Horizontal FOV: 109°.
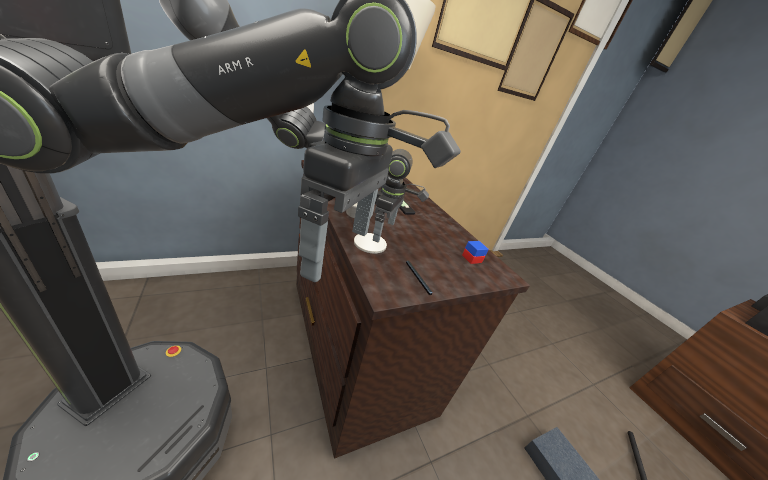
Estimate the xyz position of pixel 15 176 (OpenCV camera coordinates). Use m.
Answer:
(-0.690, -0.119, 0.513)

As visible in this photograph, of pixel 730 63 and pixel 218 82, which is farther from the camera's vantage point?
pixel 730 63

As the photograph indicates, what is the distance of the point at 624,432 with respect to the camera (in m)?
1.445

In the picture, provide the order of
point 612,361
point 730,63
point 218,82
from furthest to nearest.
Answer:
point 730,63, point 612,361, point 218,82

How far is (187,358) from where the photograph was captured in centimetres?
103.0

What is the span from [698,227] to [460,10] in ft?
8.250

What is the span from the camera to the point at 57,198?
1.909 feet

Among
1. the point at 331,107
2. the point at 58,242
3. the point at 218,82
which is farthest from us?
the point at 58,242

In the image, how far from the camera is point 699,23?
2.154 m

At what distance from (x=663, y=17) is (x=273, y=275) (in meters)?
3.641

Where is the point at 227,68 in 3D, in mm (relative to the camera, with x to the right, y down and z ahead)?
(-119, -130, 208)

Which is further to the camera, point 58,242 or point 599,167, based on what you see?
point 599,167

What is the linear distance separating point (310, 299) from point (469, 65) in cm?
162.8

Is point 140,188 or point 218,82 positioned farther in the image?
point 140,188

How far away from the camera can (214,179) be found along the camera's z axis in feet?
5.241

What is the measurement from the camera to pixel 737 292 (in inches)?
80.23

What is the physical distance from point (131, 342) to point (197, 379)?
0.611 metres

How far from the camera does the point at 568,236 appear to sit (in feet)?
10.191

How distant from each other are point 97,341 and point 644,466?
2.270 metres

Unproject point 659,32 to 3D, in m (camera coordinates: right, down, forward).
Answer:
(2.288, -1.723, 2.273)

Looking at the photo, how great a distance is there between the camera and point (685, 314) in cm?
228.8

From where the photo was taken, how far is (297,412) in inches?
46.95

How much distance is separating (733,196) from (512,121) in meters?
1.748
